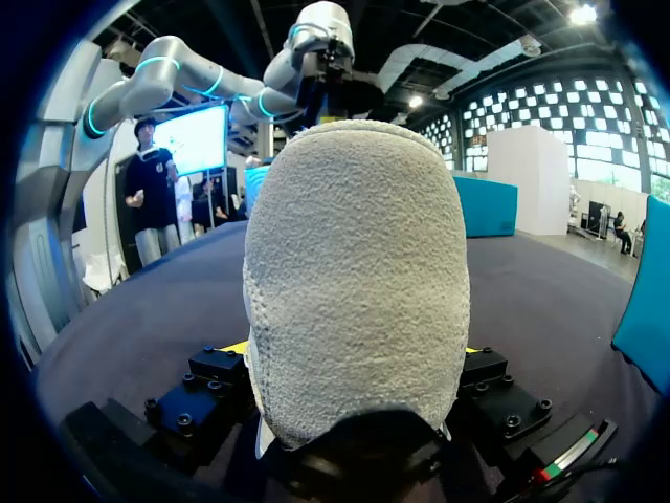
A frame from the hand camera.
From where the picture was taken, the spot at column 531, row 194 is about 345 centimeters away.
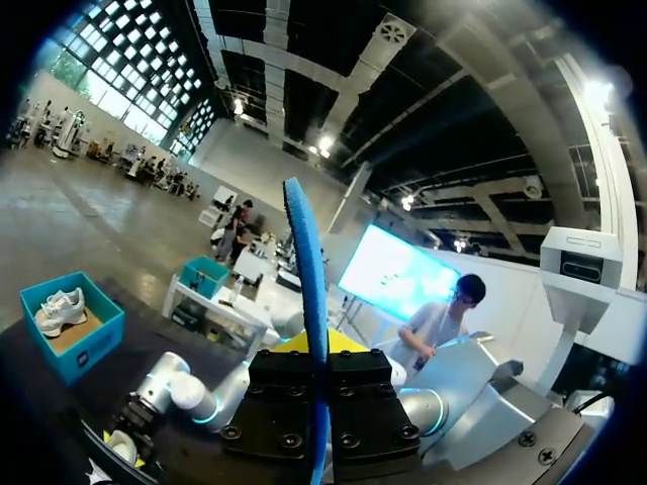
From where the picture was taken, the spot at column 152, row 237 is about 327 centimeters away.
